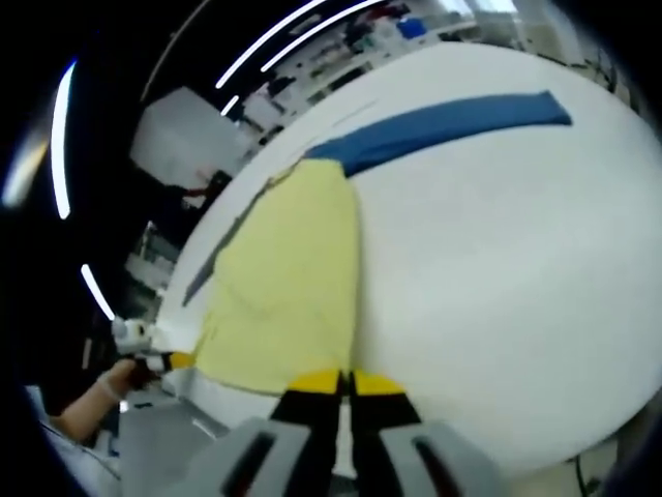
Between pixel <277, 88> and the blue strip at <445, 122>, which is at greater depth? pixel <277, 88>
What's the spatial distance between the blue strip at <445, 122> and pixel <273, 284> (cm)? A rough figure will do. 28
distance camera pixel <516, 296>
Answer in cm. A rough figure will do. 9
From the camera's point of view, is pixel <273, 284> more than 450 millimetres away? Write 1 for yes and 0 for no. 0
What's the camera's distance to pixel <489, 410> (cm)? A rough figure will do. 7
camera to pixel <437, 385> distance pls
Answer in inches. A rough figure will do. 4
